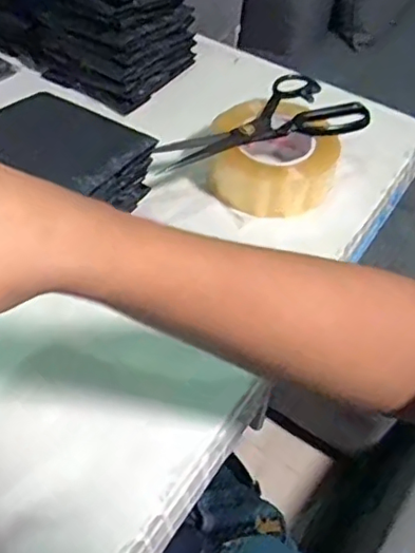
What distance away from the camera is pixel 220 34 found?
1.48 m

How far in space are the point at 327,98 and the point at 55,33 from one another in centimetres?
32.3

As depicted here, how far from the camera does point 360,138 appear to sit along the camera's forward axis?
2.262 ft

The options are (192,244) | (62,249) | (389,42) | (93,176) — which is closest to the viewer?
(62,249)

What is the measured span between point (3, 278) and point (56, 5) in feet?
1.78

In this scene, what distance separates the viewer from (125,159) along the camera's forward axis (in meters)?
0.54

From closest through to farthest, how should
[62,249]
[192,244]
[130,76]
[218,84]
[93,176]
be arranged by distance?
[62,249] → [192,244] → [93,176] → [130,76] → [218,84]

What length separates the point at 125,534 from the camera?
1.354ft

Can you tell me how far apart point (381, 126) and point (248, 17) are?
96.3 centimetres

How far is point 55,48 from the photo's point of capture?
2.357ft

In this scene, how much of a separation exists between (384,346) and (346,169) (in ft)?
1.19

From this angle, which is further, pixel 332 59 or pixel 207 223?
pixel 332 59

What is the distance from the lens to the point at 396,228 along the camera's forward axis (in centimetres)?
123.2

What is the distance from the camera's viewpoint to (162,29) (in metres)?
0.70

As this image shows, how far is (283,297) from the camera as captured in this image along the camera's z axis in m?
0.33

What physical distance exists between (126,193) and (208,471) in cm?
26.5

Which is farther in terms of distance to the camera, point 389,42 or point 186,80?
point 389,42

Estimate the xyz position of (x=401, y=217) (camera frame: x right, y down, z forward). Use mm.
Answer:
(388, -119, 1241)

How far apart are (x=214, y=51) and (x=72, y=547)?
2.050 ft

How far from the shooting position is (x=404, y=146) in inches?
27.57

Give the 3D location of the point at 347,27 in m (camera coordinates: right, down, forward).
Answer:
(0.349, -0.621, 1.530)

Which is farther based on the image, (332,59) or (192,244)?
(332,59)

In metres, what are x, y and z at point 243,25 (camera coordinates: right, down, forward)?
(0.088, -0.623, 1.514)
